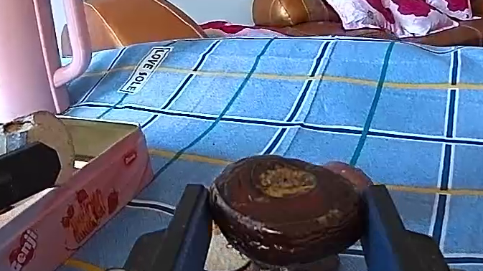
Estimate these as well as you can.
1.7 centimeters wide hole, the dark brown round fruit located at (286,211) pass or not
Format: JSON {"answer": false}
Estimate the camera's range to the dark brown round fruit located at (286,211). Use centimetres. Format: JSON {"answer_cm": 10.6}
